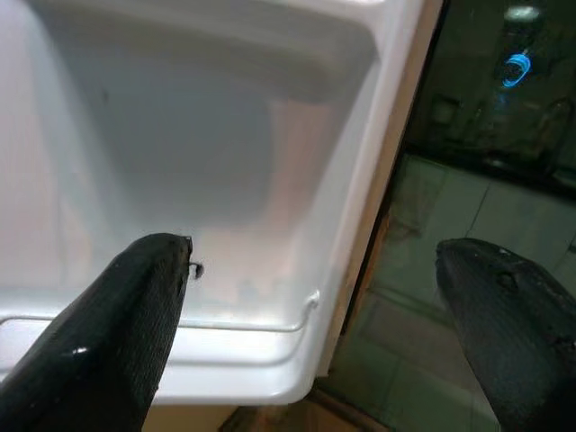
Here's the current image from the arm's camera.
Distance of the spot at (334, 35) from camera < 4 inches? No
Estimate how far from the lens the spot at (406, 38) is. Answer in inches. Around 6.7 inches
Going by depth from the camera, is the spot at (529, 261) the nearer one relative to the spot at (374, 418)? Yes
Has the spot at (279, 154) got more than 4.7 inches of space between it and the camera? Yes
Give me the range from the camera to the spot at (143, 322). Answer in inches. Around 2.7 inches
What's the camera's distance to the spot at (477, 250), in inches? Around 3.4 inches
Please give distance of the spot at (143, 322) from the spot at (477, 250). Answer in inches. Around 2.9 inches
